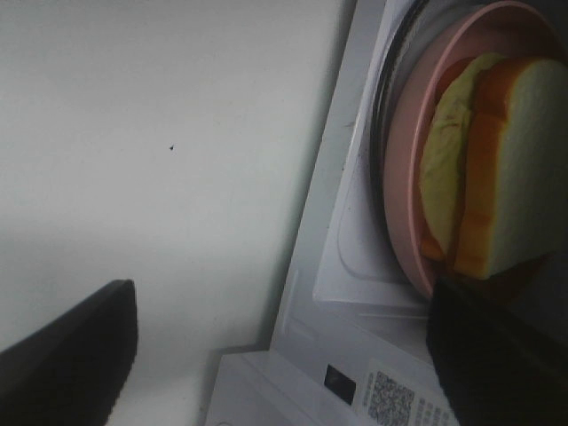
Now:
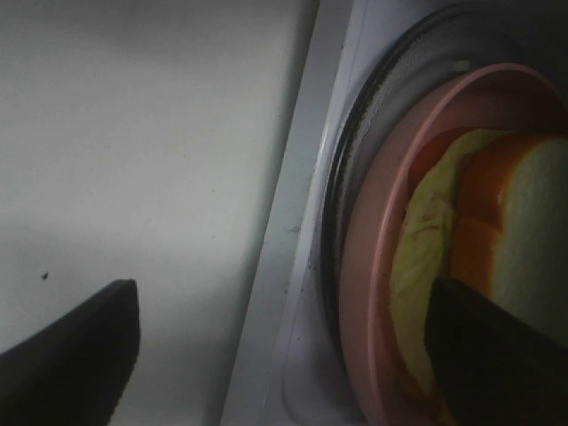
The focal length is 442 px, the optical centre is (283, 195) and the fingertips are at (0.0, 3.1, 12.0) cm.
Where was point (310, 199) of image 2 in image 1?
[362, 101]
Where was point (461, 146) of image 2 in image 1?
[477, 64]
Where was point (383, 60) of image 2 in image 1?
out of view
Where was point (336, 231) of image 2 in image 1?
[382, 127]
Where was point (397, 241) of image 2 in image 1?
[427, 135]
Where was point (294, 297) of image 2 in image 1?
[348, 174]
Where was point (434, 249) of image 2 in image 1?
[454, 142]
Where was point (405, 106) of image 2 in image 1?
[434, 36]
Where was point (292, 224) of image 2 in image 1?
[347, 121]
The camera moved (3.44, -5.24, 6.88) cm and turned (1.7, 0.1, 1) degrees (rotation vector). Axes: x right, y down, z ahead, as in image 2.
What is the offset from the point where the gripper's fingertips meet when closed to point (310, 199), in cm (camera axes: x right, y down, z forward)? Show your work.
Match in image 1: (362, 101)
Lens distortion: small
With the camera's turn undone = (362, 101) rotated by (-1.7, -0.1, -1) degrees = (359, 113)
Disparity in y = 113 - 199 = -86 px
Pixels from centre = 113 - 195 = -82 px
Depth = (focal length × move down - pixels from centre × move ahead) / disparity = (442 × (-5.24) - (-82) × 6.88) / (-86) = (-2316.08 - (-564.16)) / (-86) = -1751.92 / (-86) = 20.4 cm
Right of the camera = (x - centre x) × depth / focal length = (310 - 283) × 20.4 / 442 = 1.2 cm
Down from the camera = (y - centre y) × depth / focal length = (199 - 195) × 20.4 / 442 = 0.2 cm
From the fingertips = (right, down, depth) - fingertips = (1.2, 0.2, 20.4) - (0.0, 3.1, 12.0) = (1.2, -2.9, 8.4) cm
Between the fingers? no
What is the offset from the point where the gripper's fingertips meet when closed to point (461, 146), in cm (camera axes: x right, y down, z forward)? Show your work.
Match in image 1: (477, 64)
Lens distortion: small
With the camera's turn undone = (477, 64) rotated by (-1.7, -0.1, -1) degrees = (472, 75)
Disparity in y = 75 - 146 = -71 px
Pixels from centre = 75 - 195 = -120 px
Depth = (focal length × move down - pixels from centre × move ahead) / disparity = (442 × (-5.24) - (-120) × 6.88) / (-71) = (-2316.08 - (-825.6)) / (-71) = -1490.48 / (-71) = 21.0 cm
Right of the camera ≈ 8.3 cm
Down from the camera ≈ -2.3 cm
From the fingertips = (right, down, depth) - fingertips = (8.3, -2.3, 21.0) - (0.0, 3.1, 12.0) = (8.3, -5.4, 9.0) cm
Between the fingers? no
